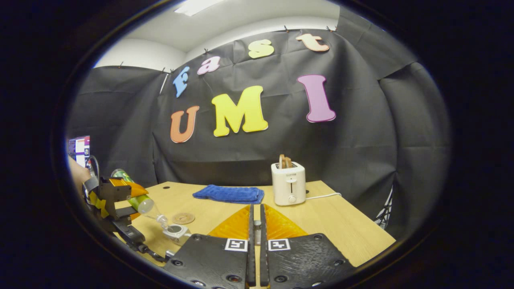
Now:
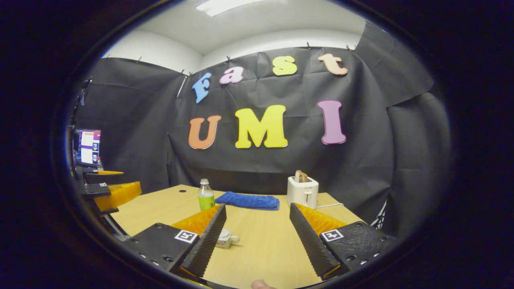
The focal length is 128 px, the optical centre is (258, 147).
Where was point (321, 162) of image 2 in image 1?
[309, 144]
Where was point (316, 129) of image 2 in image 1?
[299, 106]
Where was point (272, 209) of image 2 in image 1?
[252, 203]
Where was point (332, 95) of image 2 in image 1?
[314, 70]
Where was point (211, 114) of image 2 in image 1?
[190, 106]
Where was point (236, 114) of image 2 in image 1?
[212, 101]
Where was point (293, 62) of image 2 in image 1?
[269, 44]
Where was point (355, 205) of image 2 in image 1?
[356, 194]
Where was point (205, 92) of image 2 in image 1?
[184, 85]
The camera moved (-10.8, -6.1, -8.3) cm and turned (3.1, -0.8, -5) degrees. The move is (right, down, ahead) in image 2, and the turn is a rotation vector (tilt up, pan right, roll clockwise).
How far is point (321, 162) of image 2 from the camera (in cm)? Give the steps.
Match in image 1: (309, 144)
Lens distortion: too large to triangulate
Depth ≈ 69.2 cm
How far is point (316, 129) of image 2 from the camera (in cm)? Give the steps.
Match in image 1: (299, 106)
Lens distortion: too large to triangulate
Depth ≈ 69.3 cm
